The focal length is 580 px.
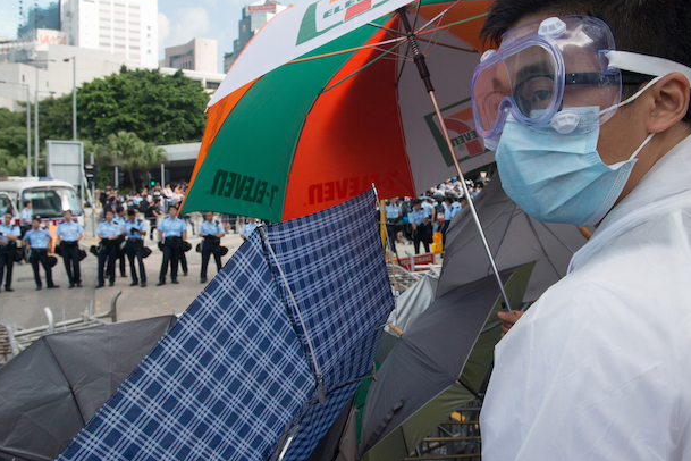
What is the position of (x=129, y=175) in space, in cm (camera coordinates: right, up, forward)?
(-1693, 437, 4624)

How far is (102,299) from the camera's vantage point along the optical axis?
12.7 m

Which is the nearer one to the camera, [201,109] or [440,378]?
[440,378]

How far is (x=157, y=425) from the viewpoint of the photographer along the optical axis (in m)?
1.54

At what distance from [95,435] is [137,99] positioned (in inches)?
2034

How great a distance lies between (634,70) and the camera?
3.51 feet

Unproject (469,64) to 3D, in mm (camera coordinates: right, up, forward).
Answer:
(812, 1091, 3701)

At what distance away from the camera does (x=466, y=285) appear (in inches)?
117

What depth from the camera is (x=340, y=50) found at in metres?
2.82

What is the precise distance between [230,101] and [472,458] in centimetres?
254

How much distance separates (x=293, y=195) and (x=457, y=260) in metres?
1.11

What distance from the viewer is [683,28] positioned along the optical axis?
1.10 metres

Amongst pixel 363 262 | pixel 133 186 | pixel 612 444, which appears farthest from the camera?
pixel 133 186

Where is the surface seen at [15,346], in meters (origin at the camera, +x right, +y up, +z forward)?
(-2.53, -0.89, 4.62)

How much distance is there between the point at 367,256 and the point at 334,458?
0.78 m

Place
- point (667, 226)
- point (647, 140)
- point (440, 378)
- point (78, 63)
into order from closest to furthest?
point (667, 226), point (647, 140), point (440, 378), point (78, 63)

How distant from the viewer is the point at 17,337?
5.00 metres

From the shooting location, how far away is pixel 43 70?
79.5m

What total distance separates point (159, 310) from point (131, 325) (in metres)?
8.67

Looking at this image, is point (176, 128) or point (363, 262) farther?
point (176, 128)

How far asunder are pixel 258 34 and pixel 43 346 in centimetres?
187

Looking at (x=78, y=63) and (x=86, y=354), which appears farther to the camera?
(x=78, y=63)

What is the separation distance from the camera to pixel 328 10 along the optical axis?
2.45 m
